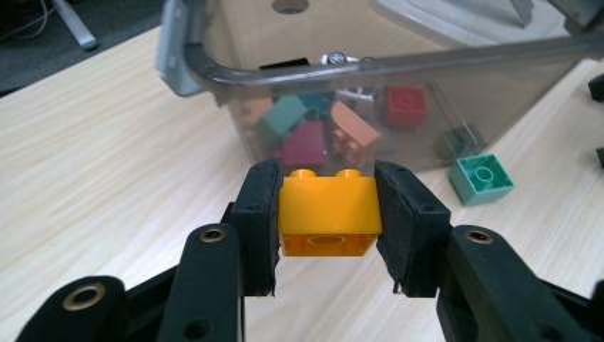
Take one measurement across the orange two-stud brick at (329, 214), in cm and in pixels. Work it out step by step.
Real size: about 2.7 cm
Edge pixels: (329, 177), (329, 255)
Apparent size = 255 - 177 = 78 px
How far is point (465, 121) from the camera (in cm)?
20.1
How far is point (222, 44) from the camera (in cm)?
20.6
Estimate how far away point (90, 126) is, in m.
0.299
